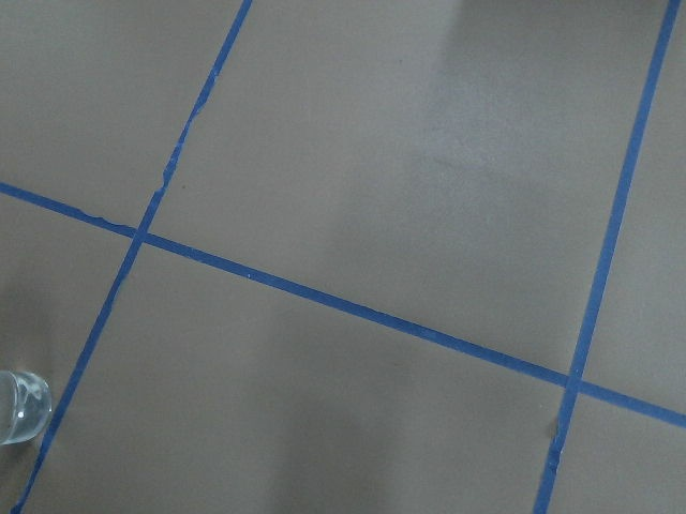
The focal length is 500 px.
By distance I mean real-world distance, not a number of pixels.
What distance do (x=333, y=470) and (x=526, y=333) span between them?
0.195m

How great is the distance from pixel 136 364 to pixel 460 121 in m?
0.366

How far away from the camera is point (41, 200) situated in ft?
1.575

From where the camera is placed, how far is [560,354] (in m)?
0.408

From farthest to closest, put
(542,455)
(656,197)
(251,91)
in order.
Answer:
1. (251,91)
2. (656,197)
3. (542,455)

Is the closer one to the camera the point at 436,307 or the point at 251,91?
the point at 436,307

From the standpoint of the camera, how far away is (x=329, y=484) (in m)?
0.400

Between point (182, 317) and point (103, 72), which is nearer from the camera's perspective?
point (182, 317)

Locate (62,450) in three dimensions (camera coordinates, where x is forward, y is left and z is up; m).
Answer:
(0.424, 0.242, -0.167)

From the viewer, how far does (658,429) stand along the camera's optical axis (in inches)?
15.29

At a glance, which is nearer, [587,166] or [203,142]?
[587,166]

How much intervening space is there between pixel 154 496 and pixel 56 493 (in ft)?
0.284

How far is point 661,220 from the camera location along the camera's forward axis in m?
0.425

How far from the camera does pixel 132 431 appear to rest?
42.3cm

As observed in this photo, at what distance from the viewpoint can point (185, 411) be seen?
0.423 m

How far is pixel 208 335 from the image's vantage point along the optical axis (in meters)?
0.436

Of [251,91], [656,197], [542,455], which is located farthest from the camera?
[251,91]

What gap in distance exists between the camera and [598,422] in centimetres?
39.3

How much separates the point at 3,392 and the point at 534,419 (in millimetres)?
422

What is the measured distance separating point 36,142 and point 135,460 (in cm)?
32.5

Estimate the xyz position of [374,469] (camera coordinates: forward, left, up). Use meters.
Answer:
(0.400, -0.024, -0.173)

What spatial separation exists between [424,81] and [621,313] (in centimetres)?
27.0

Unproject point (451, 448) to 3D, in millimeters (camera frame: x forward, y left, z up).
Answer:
(398, -86, -155)
